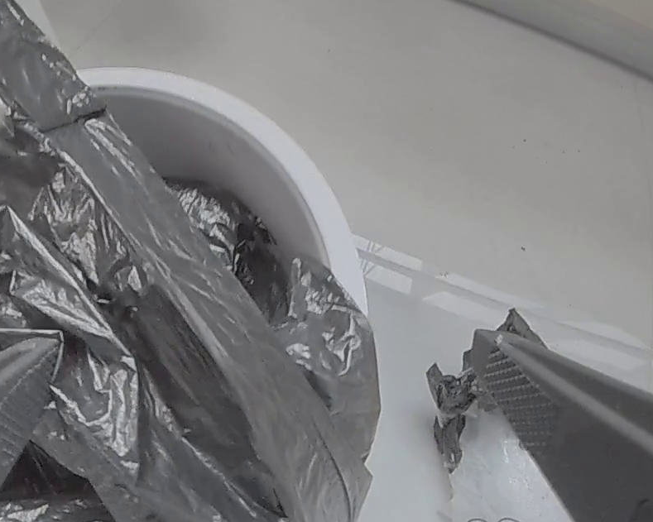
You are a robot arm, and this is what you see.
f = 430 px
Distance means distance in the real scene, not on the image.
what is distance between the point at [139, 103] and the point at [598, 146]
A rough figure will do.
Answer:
58 cm
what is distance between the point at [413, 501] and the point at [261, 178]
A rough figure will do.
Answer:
32 cm
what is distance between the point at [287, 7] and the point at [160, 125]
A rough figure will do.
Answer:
45 cm
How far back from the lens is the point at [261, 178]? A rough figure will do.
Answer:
20 cm
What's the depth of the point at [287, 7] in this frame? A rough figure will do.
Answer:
54 cm
